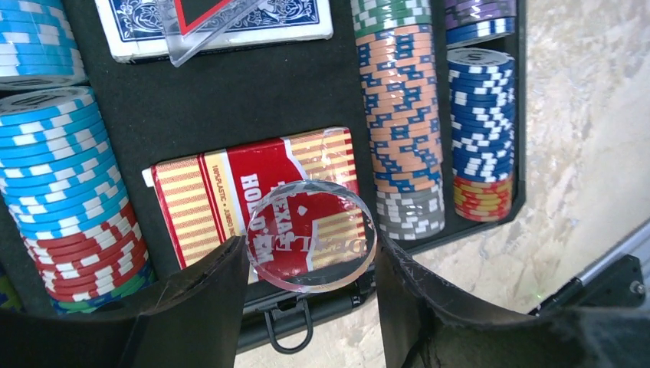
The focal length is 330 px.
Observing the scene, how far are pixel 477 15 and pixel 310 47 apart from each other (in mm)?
85

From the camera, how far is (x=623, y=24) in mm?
281

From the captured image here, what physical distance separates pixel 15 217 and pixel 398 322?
142mm

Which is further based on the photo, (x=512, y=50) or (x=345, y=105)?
(x=512, y=50)

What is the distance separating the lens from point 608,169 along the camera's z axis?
0.318 metres

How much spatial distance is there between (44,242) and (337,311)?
0.165 m

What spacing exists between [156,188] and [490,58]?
18.0cm

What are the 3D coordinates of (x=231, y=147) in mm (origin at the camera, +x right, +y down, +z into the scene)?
(-44, -18, 148)

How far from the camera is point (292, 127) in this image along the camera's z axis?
0.157 m

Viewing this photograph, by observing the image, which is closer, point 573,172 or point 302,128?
point 302,128

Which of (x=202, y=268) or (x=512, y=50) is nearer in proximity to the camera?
(x=202, y=268)

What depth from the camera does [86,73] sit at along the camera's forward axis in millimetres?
127

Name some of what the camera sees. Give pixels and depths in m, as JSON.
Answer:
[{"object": "red deck", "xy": [223, 199], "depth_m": 0.145}]

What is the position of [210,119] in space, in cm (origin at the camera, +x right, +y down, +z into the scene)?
(-5.2, -3.0, 14.4)

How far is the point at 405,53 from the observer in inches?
5.85

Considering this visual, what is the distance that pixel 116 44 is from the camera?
4.79 inches

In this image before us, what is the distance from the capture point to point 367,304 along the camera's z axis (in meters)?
0.260

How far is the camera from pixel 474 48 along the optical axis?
19.6 centimetres
